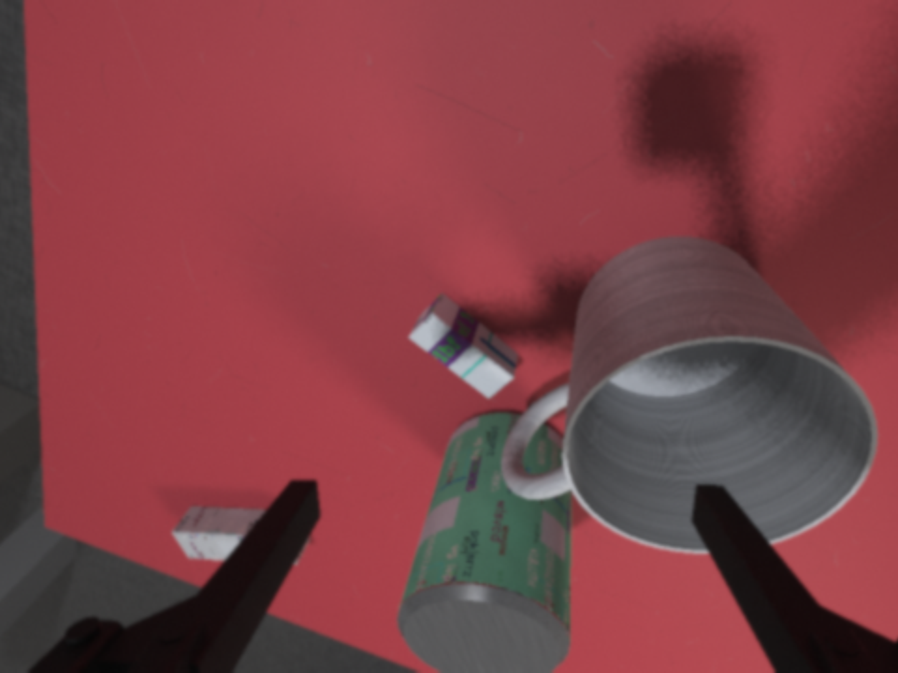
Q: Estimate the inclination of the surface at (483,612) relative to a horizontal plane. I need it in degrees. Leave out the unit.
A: 1
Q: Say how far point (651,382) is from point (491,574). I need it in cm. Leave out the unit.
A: 12.2
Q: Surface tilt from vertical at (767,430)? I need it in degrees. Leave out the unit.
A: 3
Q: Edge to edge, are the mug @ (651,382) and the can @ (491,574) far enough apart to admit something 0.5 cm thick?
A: Yep.
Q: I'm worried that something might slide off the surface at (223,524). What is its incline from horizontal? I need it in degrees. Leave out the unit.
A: 89
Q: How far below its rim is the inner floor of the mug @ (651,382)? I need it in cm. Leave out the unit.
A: 8.6
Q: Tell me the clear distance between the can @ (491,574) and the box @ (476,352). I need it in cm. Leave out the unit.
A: 2.3
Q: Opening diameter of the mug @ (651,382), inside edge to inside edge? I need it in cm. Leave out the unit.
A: 9.3
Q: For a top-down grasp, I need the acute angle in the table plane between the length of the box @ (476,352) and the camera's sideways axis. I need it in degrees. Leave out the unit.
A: 38
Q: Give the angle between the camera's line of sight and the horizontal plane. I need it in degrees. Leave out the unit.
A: 56
